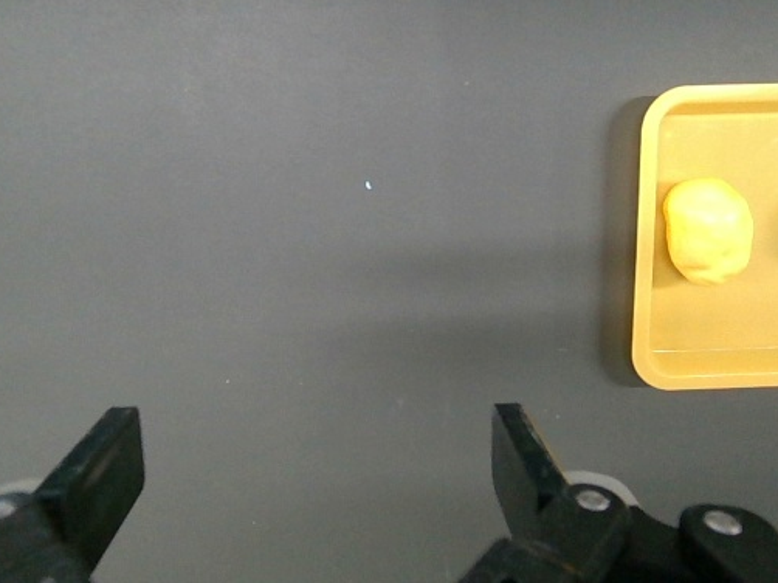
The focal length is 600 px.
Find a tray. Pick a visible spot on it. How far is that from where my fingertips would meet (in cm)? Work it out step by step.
Where the fingertips would meet: pixel (318, 444), depth ~ 16.4 cm
Tray: pixel (766, 327), depth ~ 54.8 cm
Ahead = object depth - fingertip depth = 54.8 - 16.4 = 38.4 cm
Right of the fingertips ~ 38.7 cm
Down from the fingertips ~ 3.9 cm
Total distance = sqrt(ahead**2 + right**2 + down**2) = sqrt(38.4**2 + 38.7**2 + 3.9**2) = 54.7 cm
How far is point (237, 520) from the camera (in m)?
0.572
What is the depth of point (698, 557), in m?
0.092
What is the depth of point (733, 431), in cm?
56.6
